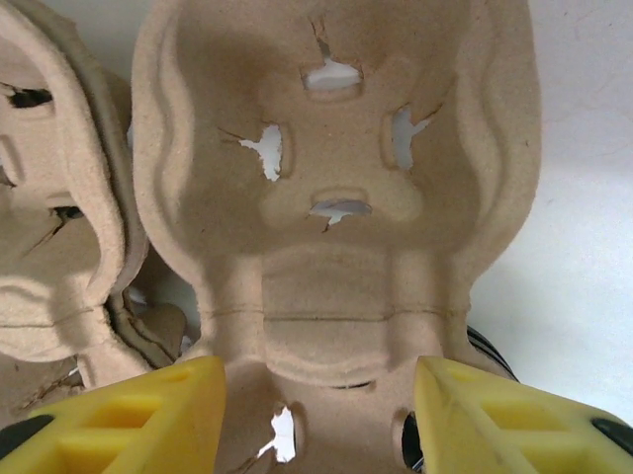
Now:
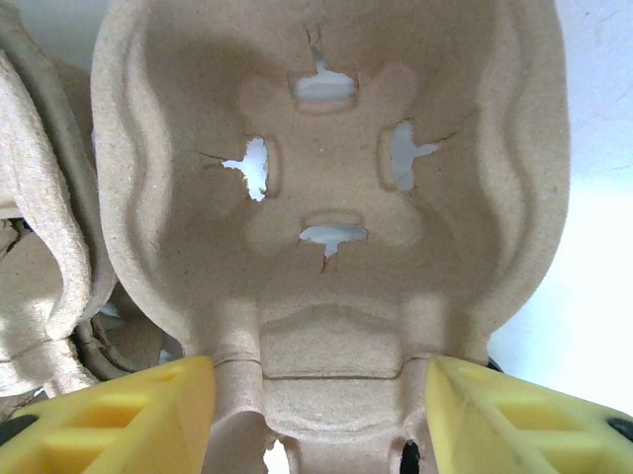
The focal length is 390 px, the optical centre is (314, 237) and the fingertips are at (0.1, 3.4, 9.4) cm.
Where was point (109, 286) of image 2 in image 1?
[139, 259]
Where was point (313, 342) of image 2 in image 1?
[308, 285]
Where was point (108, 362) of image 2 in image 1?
[136, 333]
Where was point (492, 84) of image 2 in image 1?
[468, 54]
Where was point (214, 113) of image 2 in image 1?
[234, 98]
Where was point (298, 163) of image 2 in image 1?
[309, 146]
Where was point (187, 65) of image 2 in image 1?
[212, 57]
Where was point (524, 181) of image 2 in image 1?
[498, 137]
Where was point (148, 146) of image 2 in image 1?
[175, 118]
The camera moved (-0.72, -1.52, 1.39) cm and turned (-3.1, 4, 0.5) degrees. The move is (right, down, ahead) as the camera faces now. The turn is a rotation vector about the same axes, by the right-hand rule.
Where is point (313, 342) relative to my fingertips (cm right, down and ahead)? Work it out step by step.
Match in image 1: (308, 285)
Lens distortion: small
With the camera's turn undone = (308, 285) rotated by (3.1, -4, -0.5) degrees = (281, 264)
Shift in y = 264 - 342 = -78 px
Pixels from centre = 264 - 237 = 27 px
Depth = (focal length * move down - pixels from centre * move ahead) / shift = (390 * (-1.52) - 27 * 1.39) / (-78) = (-592.8 - 37.53) / (-78) = -630.33 / (-78) = 8.1 cm
Right of the camera = (x - centre x) * depth / focal length = (313 - 314) * 8.1 / 390 = 0.0 cm
Down from the camera = (y - centre y) * depth / focal length = (342 - 237) * 8.1 / 390 = 2.2 cm
Offset = (right, down, depth) - fingertips = (0.0, 2.2, 8.1) - (0.1, 3.4, 9.4) = (-0.1, -1.2, -1.3) cm
Between the fingers? maybe
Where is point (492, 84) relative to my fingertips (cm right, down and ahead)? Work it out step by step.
Match in image 1: (468, 54)
Lens distortion: small
With the camera's turn undone = (468, 54) rotated by (3.1, -4, -0.5) degrees = (439, 31)
Shift in x = 439 - 492 = -53 px
Pixels from centre = 439 - 314 = 125 px
Depth = (focal length * move right - pixels from centre * move ahead) / shift = (390 * (-0.72) - 125 * 1.39) / (-53) = (-280.8 - 173.75) / (-53) = -454.55 / (-53) = 8.6 cm
Right of the camera = (x - centre x) * depth / focal length = (492 - 314) * 8.6 / 390 = 3.9 cm
Down from the camera = (y - centre y) * depth / focal length = (84 - 237) * 8.6 / 390 = -3.4 cm
Offset = (right, down, depth) - fingertips = (3.9, -3.4, 8.6) - (0.1, 3.4, 9.4) = (3.8, -6.8, -0.8) cm
Between the fingers? no
